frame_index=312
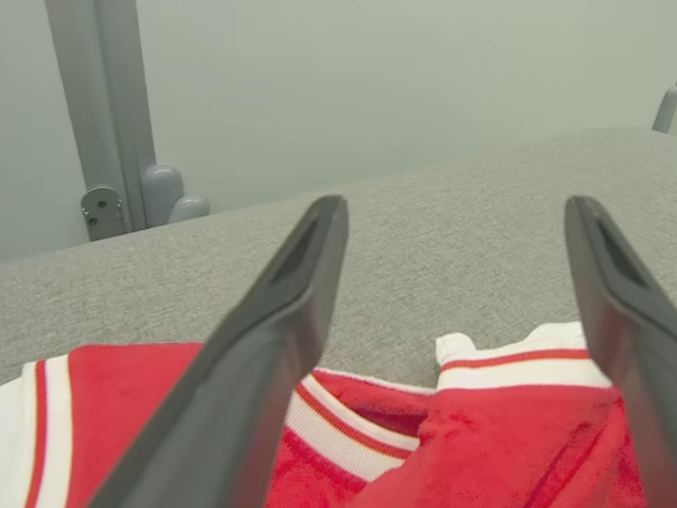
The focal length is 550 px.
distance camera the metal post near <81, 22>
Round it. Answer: 20 inches
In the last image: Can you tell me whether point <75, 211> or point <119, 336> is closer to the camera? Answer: point <119, 336>
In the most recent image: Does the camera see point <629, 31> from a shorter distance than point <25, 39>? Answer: no
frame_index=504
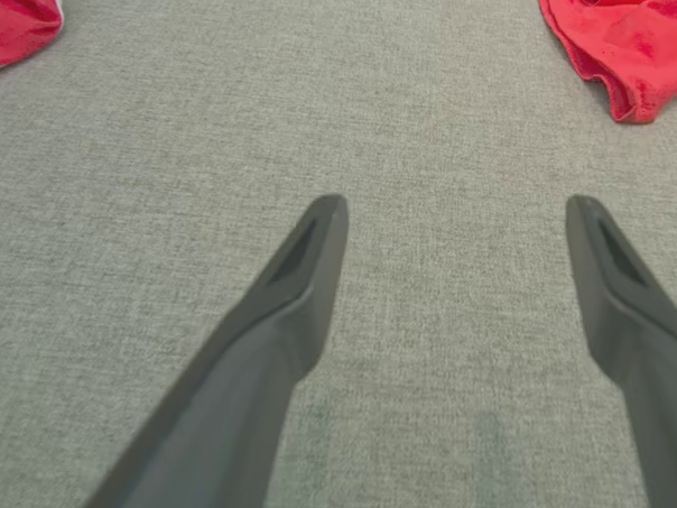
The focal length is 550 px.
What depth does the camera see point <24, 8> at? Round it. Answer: 9 inches
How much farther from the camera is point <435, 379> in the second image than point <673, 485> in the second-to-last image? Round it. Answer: 4 inches
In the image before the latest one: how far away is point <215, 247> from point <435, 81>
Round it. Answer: 20 inches
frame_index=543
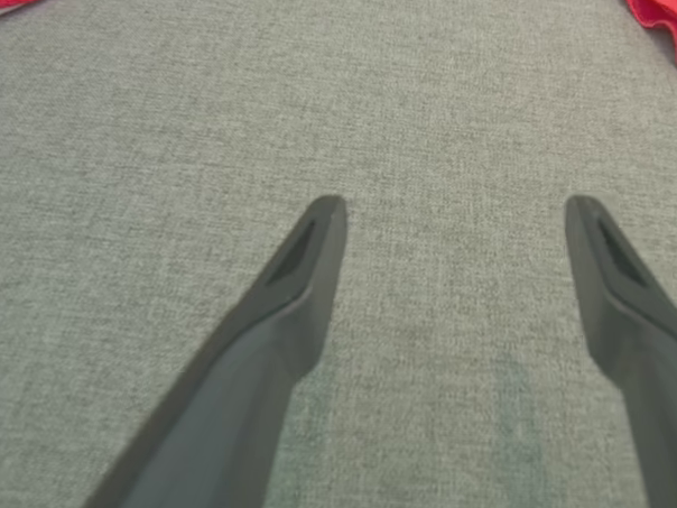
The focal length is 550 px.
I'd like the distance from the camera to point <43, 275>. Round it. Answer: 6 inches
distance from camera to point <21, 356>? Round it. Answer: 6 inches
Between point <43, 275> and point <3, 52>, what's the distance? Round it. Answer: 4 inches
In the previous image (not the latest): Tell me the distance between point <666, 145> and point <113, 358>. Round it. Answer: 9 inches
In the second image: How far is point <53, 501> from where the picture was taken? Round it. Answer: 6 inches
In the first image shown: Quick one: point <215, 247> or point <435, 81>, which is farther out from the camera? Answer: point <435, 81>
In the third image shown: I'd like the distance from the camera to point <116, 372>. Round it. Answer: 5 inches
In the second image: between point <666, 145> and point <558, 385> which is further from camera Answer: point <666, 145>
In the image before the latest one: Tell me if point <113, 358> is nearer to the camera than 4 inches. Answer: no
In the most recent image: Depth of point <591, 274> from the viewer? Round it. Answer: 3 inches
